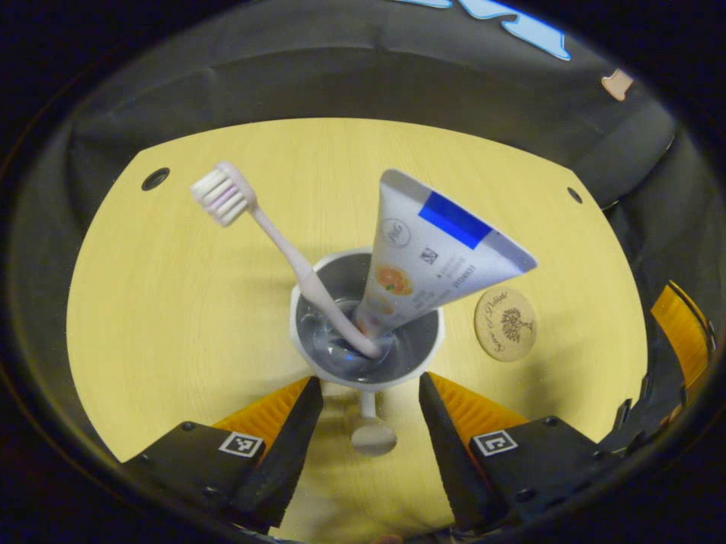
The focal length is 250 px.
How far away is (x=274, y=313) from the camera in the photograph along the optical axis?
20.5cm

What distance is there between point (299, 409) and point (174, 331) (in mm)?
174

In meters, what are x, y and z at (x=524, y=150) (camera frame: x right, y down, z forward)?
(0.384, -0.335, 0.413)

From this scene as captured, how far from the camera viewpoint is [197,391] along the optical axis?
0.160 metres

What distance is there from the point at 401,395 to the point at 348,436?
6.6 cm

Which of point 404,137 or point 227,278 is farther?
point 404,137

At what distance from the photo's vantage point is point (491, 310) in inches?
9.23

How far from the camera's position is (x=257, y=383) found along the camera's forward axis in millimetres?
176

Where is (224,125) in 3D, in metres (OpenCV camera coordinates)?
(-0.263, -0.320, 0.321)

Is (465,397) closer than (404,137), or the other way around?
(465,397)

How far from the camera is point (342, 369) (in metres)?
0.183

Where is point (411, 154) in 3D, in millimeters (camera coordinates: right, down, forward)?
(73, -207, 330)

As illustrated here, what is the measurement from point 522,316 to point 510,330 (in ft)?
0.103

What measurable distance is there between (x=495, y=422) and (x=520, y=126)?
0.579 meters

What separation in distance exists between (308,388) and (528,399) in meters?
0.253

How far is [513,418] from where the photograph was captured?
7.5 centimetres

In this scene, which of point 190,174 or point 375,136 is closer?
point 190,174

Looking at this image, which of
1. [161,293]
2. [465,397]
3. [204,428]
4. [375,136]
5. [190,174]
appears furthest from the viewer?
[375,136]

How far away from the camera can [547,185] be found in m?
0.374

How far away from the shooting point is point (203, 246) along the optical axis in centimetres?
22.2

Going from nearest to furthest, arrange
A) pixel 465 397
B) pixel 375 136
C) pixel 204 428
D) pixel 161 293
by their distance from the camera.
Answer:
pixel 204 428, pixel 465 397, pixel 161 293, pixel 375 136

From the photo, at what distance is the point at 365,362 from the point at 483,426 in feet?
0.405

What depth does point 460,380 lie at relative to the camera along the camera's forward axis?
0.657 ft
